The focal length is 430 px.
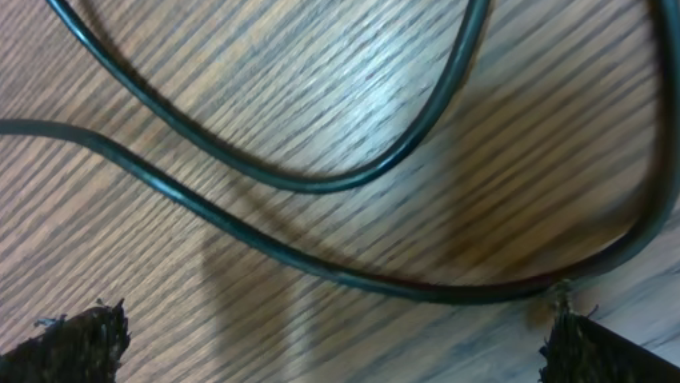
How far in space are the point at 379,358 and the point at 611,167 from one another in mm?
75

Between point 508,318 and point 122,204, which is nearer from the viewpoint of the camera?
point 508,318

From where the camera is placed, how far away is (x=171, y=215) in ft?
0.430

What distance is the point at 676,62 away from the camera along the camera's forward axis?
0.089 m

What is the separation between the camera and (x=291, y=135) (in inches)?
4.58

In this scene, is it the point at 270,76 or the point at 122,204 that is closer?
the point at 270,76

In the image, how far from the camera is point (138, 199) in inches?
5.26

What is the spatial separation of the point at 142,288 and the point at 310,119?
3.07 inches

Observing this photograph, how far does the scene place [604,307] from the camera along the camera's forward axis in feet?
0.332

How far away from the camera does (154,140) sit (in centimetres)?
12.9

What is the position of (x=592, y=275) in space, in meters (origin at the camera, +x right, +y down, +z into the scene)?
(0.059, 0.019, 0.100)

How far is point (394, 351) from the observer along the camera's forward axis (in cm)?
11.7

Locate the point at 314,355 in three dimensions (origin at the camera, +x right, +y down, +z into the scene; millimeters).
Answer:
(-7, 46, 124)

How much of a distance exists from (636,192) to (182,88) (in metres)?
0.119

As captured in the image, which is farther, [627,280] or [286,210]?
[286,210]

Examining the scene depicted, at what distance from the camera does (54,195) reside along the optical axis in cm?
14.3

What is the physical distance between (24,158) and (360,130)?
11.7cm

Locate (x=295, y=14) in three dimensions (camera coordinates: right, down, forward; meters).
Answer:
(-0.012, -0.046, 0.111)

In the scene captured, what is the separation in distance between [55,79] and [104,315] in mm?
89

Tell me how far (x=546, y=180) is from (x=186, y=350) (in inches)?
4.54

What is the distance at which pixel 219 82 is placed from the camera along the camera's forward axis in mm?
120
